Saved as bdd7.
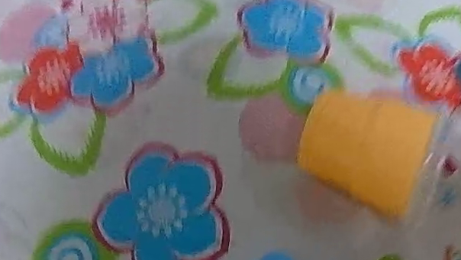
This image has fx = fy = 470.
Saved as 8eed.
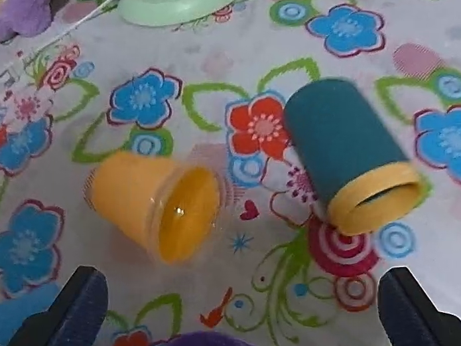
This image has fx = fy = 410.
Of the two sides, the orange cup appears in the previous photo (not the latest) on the right.
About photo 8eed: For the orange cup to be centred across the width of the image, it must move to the right.
